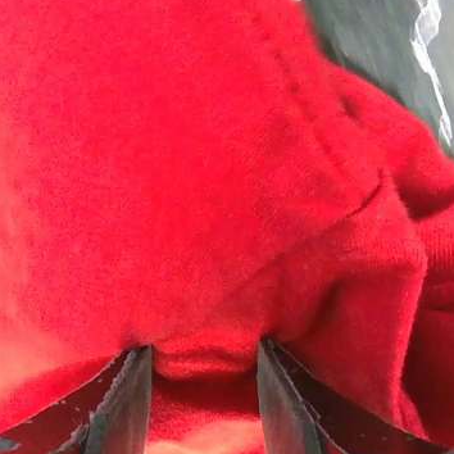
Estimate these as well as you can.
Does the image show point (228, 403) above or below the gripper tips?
Below.
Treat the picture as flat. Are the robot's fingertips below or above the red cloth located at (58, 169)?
Below.
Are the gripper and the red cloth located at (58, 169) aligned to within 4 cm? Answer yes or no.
No.
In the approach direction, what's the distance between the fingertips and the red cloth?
1.7 cm.
